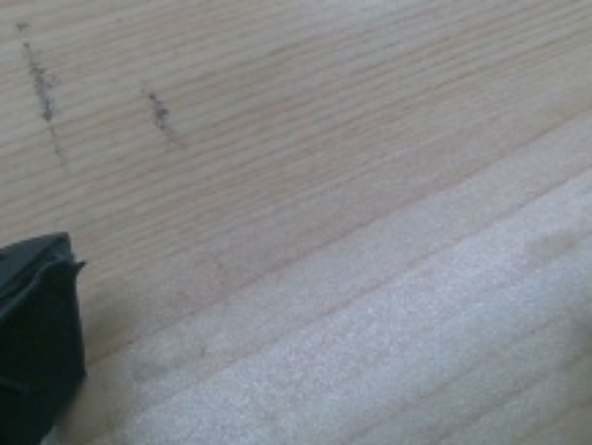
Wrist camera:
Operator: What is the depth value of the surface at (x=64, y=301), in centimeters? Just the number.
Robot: 8.2
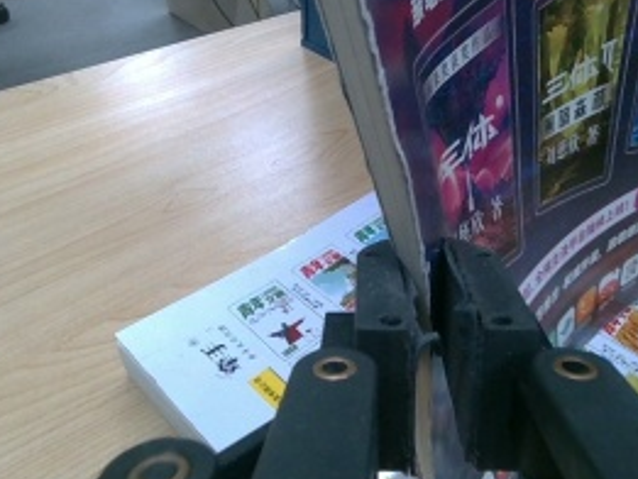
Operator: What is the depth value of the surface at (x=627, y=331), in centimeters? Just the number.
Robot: 20.9
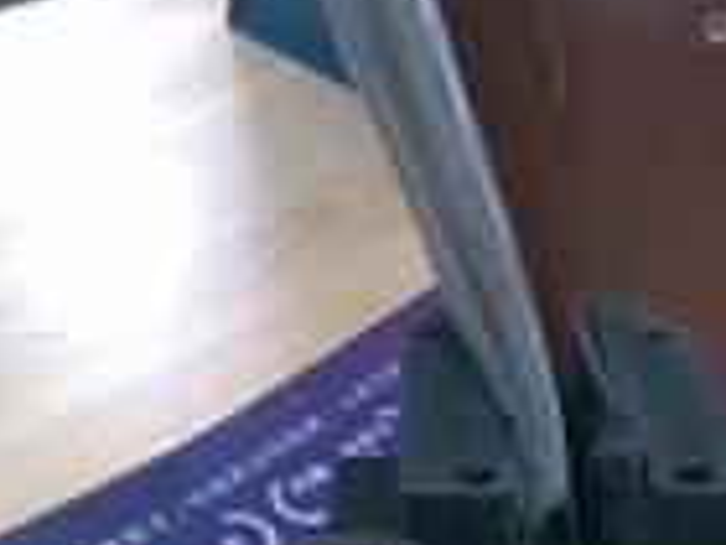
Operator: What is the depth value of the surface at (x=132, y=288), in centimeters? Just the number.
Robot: 32.8
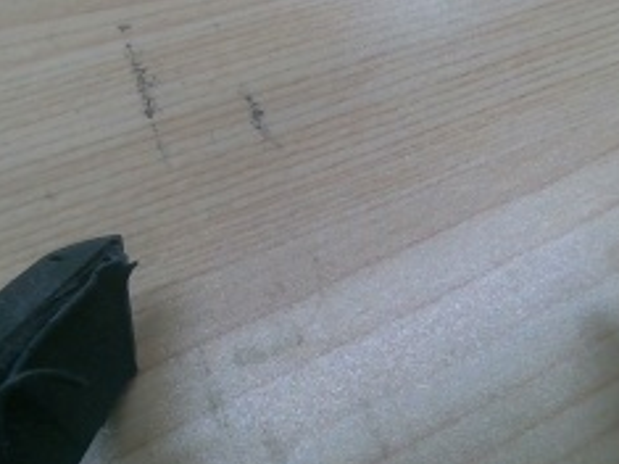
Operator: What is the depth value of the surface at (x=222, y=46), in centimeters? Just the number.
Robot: 13.4
